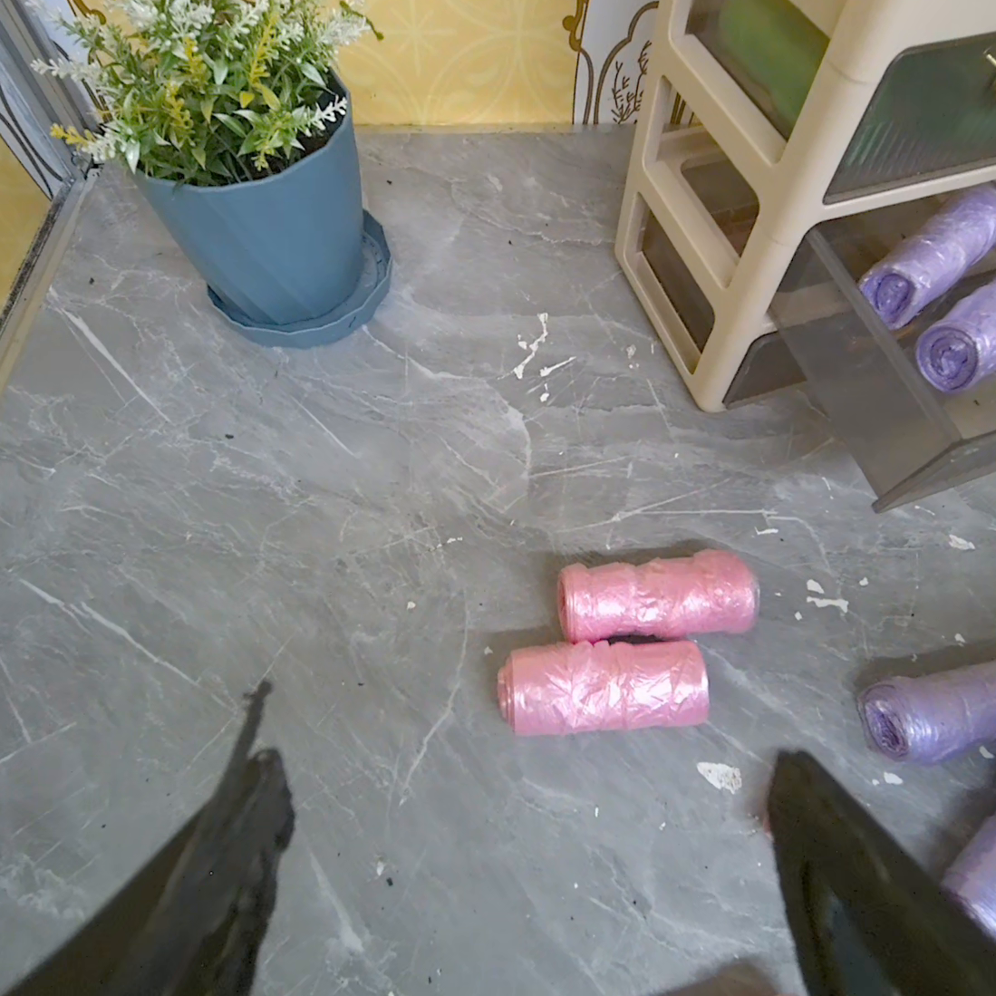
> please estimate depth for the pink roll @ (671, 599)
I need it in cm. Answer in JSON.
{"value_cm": 31.4}
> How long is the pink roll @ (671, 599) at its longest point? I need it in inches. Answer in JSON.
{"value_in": 4.1}
